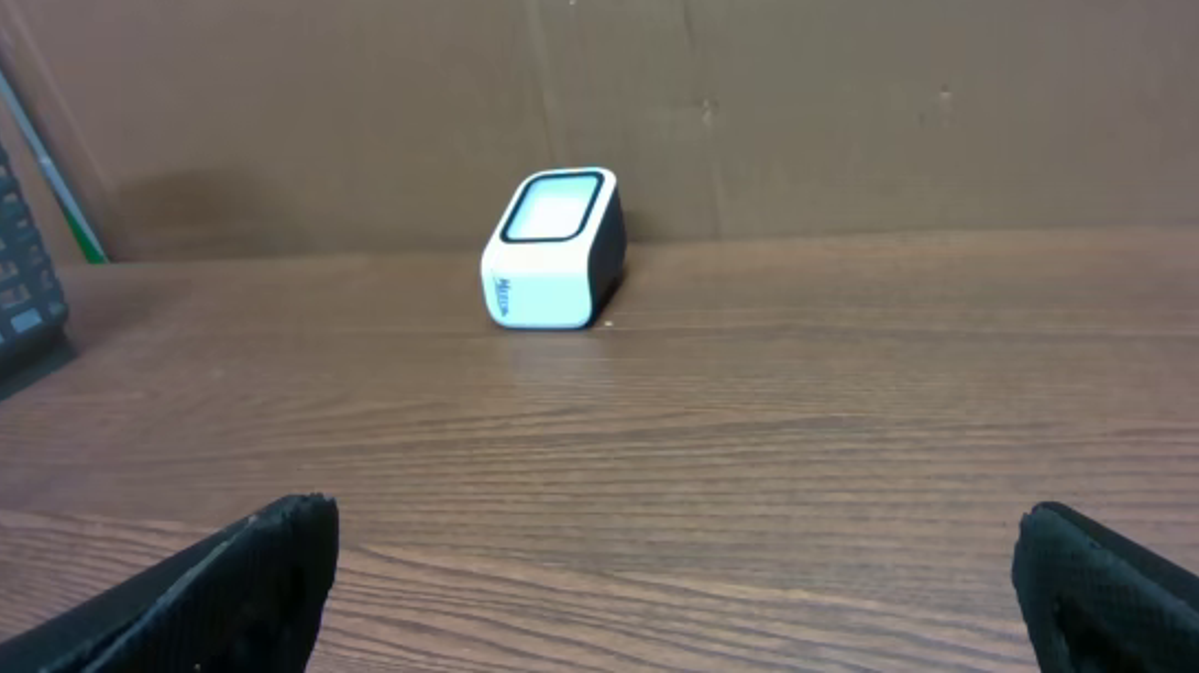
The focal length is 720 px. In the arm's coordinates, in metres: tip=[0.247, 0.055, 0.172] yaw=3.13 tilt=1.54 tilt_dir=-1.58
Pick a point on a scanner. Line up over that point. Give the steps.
Scanner: at (551, 247)
Going straight down, the gripper lands: below the image
Offset right in the image: about -0.115 m
Offset up in the image: about 0.413 m
Image right, in the arm's axes = (cos(yaw), sin(yaw)) = (cos(3.13), sin(3.13)) = (-1.000, 0.012)
Image up, in the arm's axes = (-sin(yaw), cos(yaw)) = (-0.012, -1.000)
Move = offset right * image right + offset up * image up = -0.115 * (-1.000, 0.012) + 0.413 * (-0.012, -1.000) = (0.110, -0.414) m
New position = tip + move = (0.247, 0.055) + (0.110, -0.414) = (0.357, -0.359) m
Length of the move = sqrt(0.110^2 + (-0.414)^2) = 0.428 m
Lined up before the move (within 0.02 m)? 0.428 >= 0.02, so no
